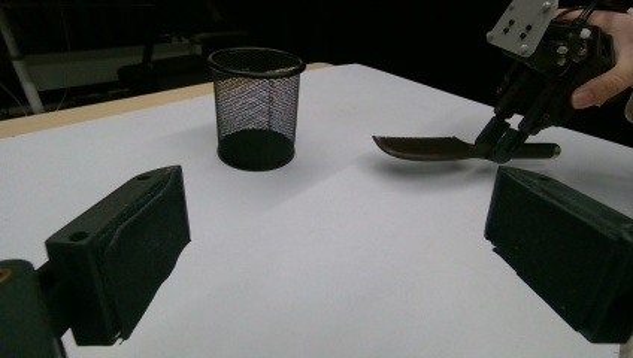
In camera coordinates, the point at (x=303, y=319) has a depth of 8 in.
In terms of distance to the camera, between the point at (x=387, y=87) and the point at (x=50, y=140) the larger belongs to the point at (x=387, y=87).
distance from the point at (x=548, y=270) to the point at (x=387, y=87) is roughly 22 in
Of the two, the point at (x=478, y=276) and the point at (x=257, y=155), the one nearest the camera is the point at (x=478, y=276).
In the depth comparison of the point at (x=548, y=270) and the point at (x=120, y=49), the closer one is the point at (x=548, y=270).
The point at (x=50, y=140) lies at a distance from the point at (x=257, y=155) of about 9 in.
